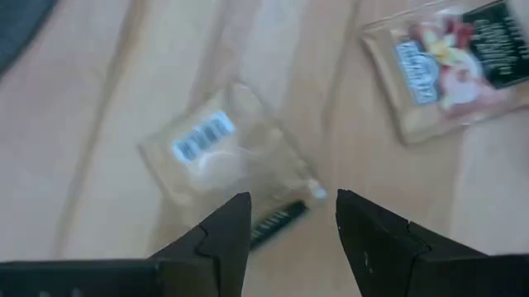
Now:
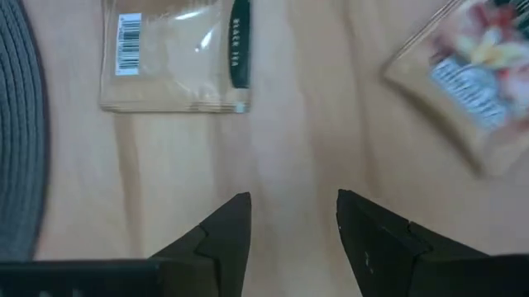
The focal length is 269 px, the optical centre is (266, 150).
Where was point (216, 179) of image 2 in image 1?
[194, 62]
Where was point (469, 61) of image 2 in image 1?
[426, 50]
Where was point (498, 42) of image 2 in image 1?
[451, 45]
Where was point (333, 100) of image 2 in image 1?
[315, 39]
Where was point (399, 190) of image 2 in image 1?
[335, 128]
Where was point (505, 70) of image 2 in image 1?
[448, 67]
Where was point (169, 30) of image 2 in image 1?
out of view
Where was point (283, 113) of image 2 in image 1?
[271, 33]
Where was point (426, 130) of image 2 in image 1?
[374, 91]
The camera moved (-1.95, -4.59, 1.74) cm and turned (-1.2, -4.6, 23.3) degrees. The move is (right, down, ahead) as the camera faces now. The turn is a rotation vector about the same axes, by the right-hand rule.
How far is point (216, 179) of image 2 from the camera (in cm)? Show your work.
In image 1: (194, 62)
Lens distortion: small
Corrected for the turn = (194, 62) rotated by (1.2, 4.6, -23.3) degrees = (186, 89)
Disparity in y = 89 - 179 = -90 px
Pixels from centre = 89 - 150 = -61 px
Depth = (focal length * move down - pixels from centre * move ahead) / disparity = (269 * (-4.59) - (-61) * 1.74) / (-90) = (-1234.71 - (-106.14)) / (-90) = -1128.57 / (-90) = 12.5 cm
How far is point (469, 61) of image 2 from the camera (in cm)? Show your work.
In image 1: (426, 50)
Lens distortion: small
Corrected for the turn = (426, 50) rotated by (1.2, 4.6, -23.3) degrees = (400, -24)
Disparity in y = -24 - 61 = -85 px
Pixels from centre = -24 - 150 = -174 px
Depth = (focal length * move down - pixels from centre * move ahead) / disparity = (269 * (-4.59) - (-174) * 1.74) / (-85) = (-1234.71 - (-302.76)) / (-85) = -931.95 / (-85) = 11.0 cm
